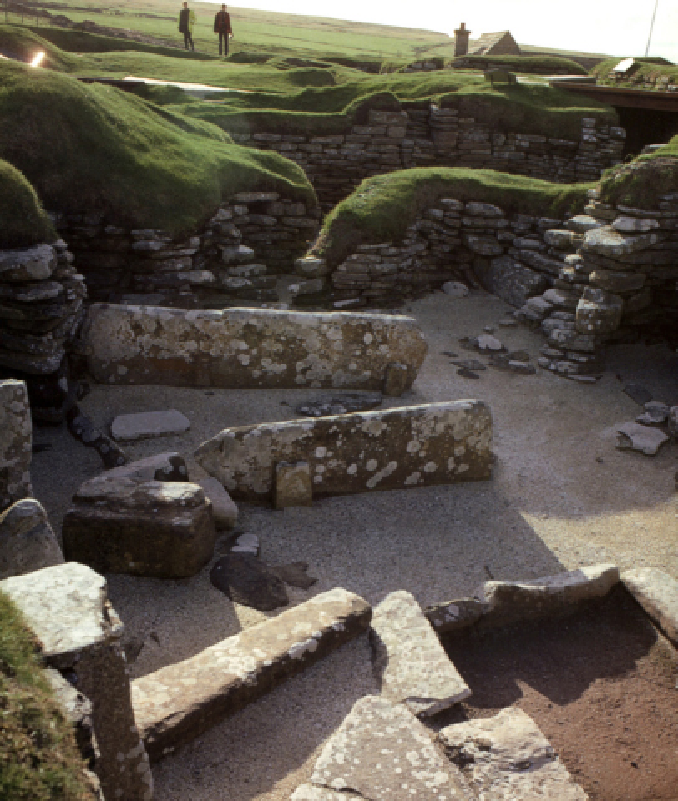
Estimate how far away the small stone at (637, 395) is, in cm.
874.2
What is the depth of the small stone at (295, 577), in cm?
488.7
